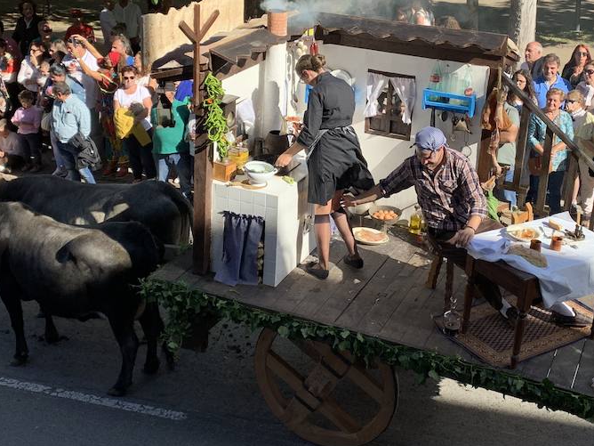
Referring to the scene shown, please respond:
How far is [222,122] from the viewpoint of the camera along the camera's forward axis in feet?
21.8

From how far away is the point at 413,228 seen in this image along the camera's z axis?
7.72 meters

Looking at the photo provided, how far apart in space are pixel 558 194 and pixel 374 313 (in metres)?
5.06

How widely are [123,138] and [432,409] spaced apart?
5.63m

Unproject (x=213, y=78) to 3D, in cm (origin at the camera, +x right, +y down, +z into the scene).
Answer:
(-59, -103, 674)

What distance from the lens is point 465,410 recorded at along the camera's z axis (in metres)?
7.41

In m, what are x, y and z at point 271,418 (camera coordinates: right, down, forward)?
(-0.19, 1.49, 7.42)

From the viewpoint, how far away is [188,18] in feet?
32.9

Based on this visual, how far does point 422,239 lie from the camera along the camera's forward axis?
7643 mm

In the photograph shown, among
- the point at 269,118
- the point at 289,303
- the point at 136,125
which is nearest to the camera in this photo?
the point at 289,303

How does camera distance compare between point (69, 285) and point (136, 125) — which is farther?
point (136, 125)

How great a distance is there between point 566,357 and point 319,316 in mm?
1640

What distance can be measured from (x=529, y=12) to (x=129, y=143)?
6.86 m

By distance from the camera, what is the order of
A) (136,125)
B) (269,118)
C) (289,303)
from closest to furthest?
(289,303) → (269,118) → (136,125)

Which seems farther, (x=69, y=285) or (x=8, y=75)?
(x=8, y=75)

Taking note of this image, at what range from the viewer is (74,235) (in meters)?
7.69

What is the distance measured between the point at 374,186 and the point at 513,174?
2937mm

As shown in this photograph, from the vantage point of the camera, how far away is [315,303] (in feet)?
21.8

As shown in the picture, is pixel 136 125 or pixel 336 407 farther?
pixel 136 125

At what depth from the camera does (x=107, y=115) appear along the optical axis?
38.6ft

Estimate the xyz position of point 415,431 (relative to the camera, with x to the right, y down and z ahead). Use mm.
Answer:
(890, 1545, 7193)

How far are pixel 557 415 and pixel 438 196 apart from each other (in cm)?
217

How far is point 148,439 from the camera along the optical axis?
283 inches
